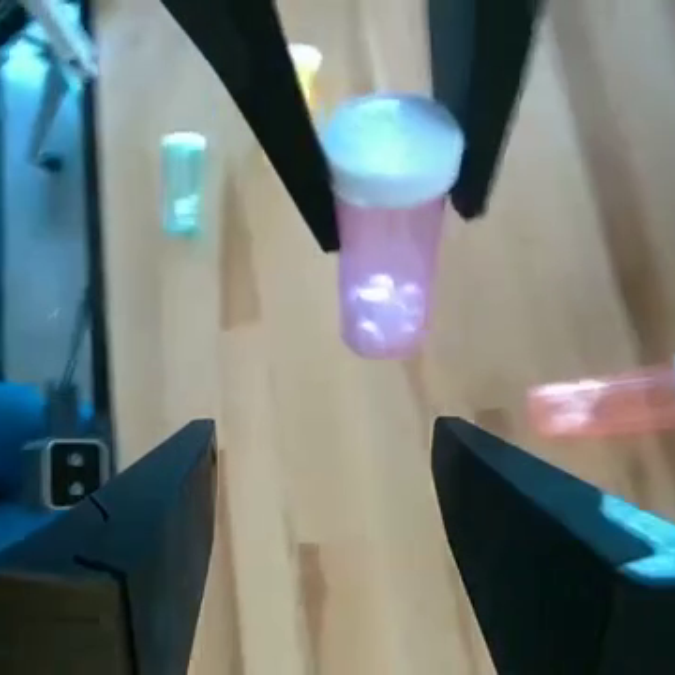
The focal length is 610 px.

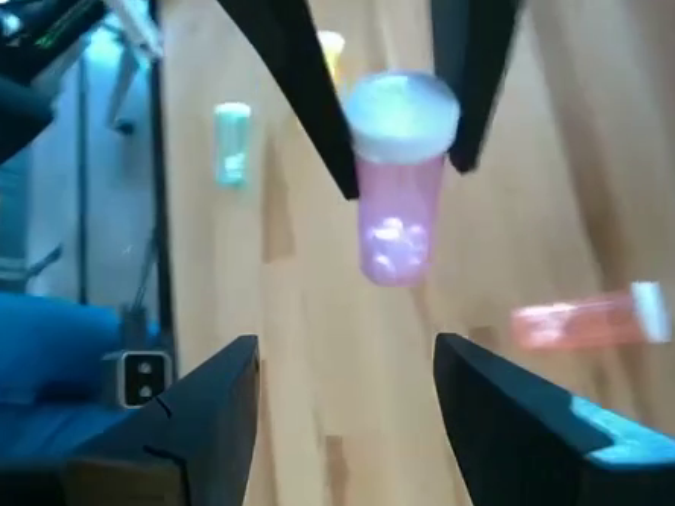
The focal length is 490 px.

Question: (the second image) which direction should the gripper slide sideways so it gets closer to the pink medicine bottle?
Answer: Right.

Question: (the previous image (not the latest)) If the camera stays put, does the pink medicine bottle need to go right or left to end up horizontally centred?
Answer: Left.

